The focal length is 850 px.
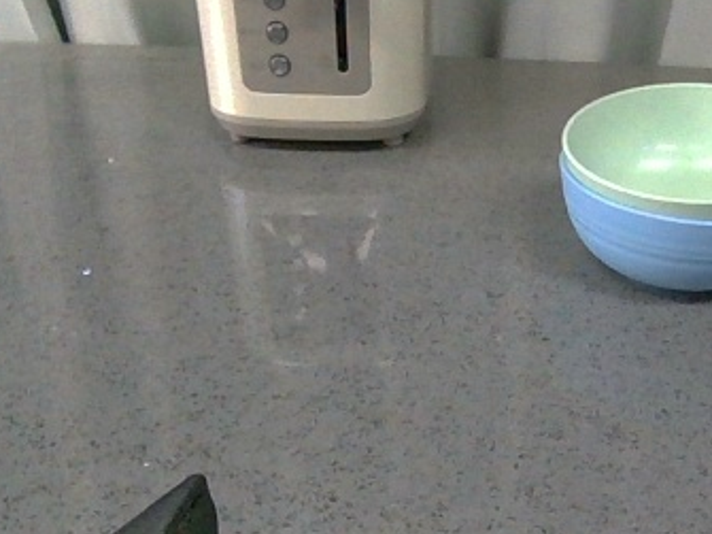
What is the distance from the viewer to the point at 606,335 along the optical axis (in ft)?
1.274

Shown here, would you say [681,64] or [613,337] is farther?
[681,64]

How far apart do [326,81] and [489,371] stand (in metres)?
0.274

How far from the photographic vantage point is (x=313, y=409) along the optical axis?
13.85 inches

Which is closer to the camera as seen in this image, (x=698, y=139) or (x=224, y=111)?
(x=698, y=139)

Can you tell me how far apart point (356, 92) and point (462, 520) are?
351mm

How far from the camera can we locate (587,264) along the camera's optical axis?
0.451 metres

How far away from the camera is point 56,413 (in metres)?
0.359

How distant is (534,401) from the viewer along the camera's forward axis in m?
0.348

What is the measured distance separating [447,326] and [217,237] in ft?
0.527

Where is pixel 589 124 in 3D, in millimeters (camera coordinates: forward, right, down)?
(452, 126, -77)

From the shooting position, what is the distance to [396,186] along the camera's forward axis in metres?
0.557

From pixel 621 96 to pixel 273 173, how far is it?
0.236 metres

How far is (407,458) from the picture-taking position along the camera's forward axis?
321 mm

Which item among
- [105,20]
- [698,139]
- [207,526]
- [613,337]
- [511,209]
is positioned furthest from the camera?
[105,20]

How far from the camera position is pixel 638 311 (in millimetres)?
406

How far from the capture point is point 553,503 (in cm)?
29.4

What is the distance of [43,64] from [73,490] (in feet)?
1.978

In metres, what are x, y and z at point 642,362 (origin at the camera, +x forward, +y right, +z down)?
(0.368, 0.129, 0.043)

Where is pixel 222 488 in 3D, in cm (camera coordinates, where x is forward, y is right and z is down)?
(31.3, -4.8, 8.1)

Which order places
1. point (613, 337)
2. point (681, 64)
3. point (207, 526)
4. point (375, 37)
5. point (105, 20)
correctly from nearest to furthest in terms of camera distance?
point (207, 526)
point (613, 337)
point (375, 37)
point (681, 64)
point (105, 20)

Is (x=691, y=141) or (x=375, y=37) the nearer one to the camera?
(x=691, y=141)

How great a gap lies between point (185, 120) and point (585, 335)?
15.83 inches
